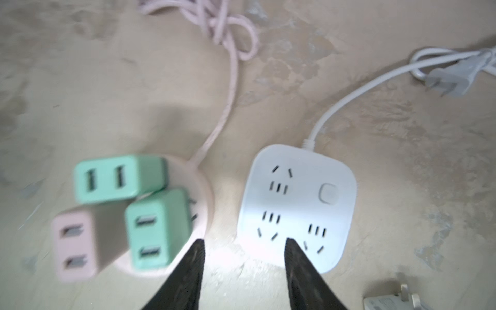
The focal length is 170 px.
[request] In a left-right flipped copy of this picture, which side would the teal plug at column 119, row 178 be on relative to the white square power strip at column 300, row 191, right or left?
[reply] Right.
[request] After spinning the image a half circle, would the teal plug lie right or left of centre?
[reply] Right.
